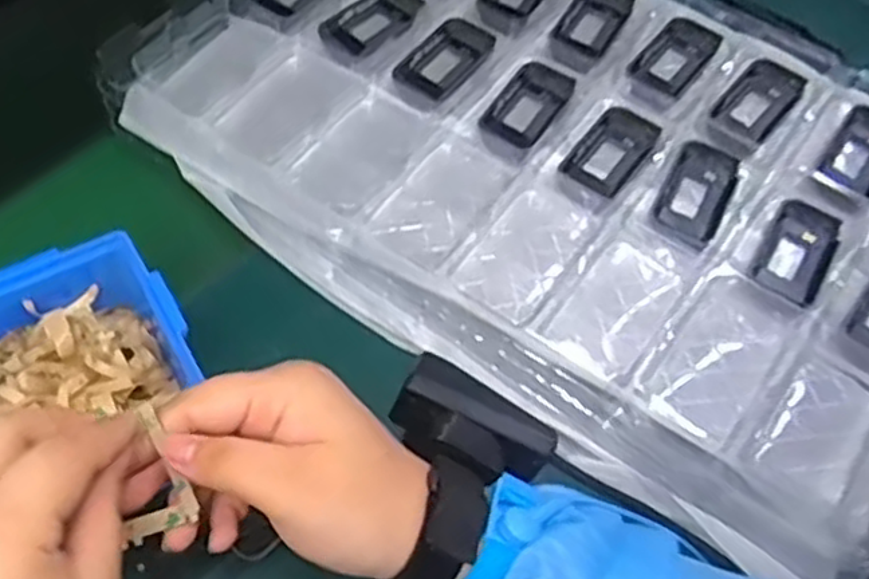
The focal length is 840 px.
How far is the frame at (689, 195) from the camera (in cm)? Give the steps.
Opposite edges: (716, 149), (674, 237)
Real size ≈ 5.8 cm
Size in the image = √((716 - 674)² + (237 - 149)²) = 98 px
Depth = focal length × real size / size in the image = 840 × 5.8 / 98 = 49.7 cm
